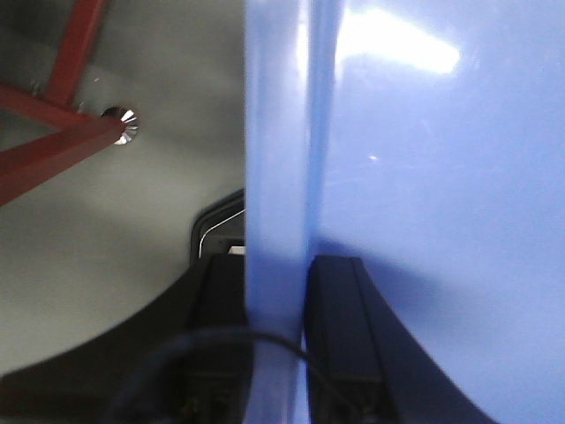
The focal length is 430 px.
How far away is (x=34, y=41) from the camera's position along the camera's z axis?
37.26 inches

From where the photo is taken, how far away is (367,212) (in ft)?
0.438

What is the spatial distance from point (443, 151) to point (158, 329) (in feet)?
0.300

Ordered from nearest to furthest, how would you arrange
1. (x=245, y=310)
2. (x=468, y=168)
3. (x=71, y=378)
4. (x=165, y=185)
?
(x=71, y=378)
(x=245, y=310)
(x=468, y=168)
(x=165, y=185)

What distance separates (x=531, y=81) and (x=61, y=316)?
121.4cm

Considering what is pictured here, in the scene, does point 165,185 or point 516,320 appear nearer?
point 516,320

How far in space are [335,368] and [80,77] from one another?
1025 mm

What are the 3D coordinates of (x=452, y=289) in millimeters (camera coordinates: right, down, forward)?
(58, 32, 143)

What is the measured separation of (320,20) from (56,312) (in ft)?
3.959

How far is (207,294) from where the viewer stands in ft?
0.324

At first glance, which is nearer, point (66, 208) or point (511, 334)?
point (511, 334)

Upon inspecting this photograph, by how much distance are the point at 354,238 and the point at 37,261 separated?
1120mm

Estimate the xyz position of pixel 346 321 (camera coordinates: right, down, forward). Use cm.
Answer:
(1.5, 2.7, 9.1)

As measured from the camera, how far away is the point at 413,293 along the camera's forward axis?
0.474 feet

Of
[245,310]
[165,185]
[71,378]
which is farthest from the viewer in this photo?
[165,185]

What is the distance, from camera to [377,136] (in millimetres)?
125

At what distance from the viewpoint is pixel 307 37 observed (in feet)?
0.293

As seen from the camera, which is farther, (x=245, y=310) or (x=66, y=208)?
(x=66, y=208)

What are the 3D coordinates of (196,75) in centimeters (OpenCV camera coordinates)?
(-16.8, -25.6, 96.1)

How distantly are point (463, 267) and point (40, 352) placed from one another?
1.272 meters

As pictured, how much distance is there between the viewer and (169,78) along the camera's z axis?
96.3 cm

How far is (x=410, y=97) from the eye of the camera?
12.0cm

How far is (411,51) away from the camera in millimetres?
115
